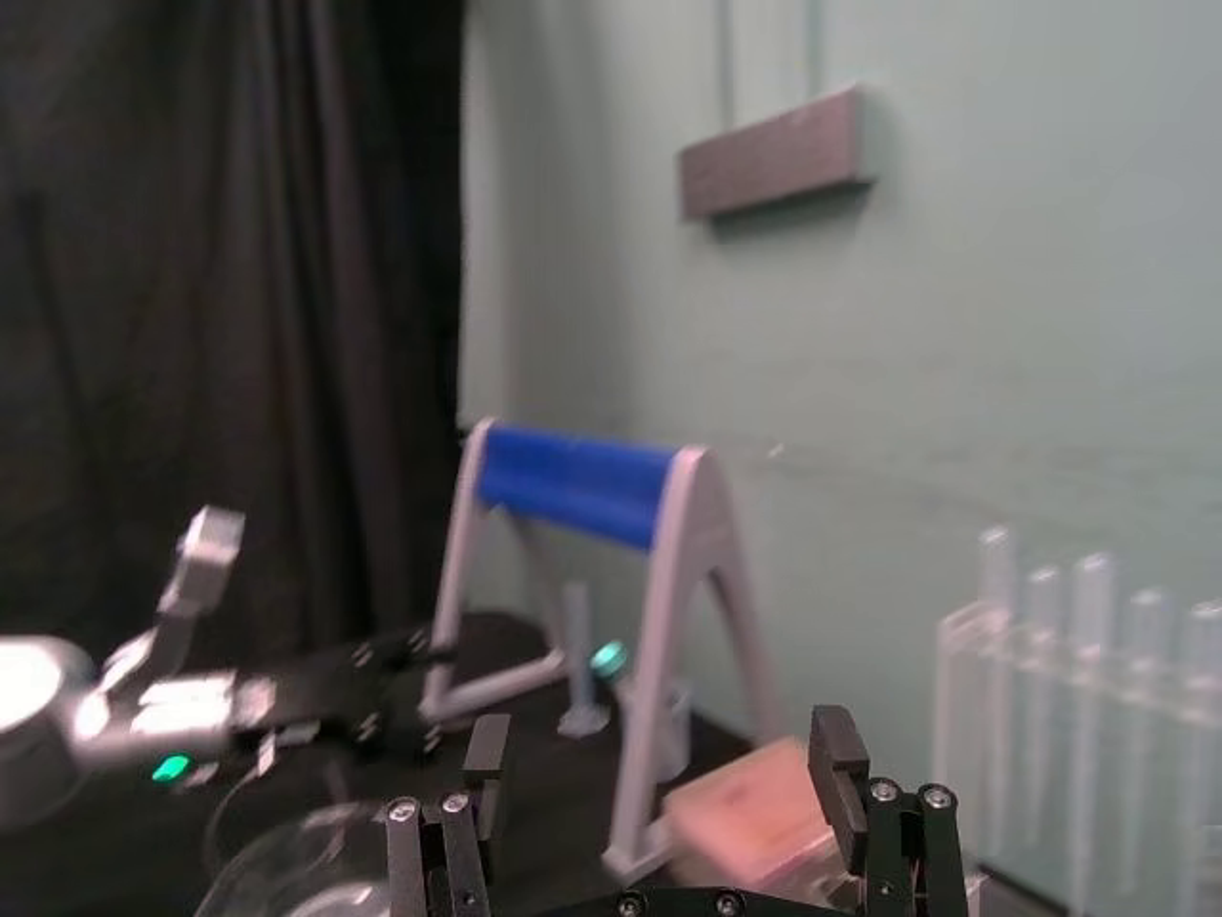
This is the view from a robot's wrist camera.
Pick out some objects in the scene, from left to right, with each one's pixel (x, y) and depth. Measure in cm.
1. black curtain: [230, 232]; 114.1 cm
2. clear glass bowl: [331, 862]; 36.4 cm
3. white stand with blue cover: [673, 507]; 48.0 cm
4. pink box: [757, 822]; 45.6 cm
5. gray wall box: [818, 146]; 76.5 cm
6. clear test tube: [997, 562]; 39.3 cm
7. clear test tube: [1043, 595]; 38.3 cm
8. clear test tube: [1093, 606]; 36.6 cm

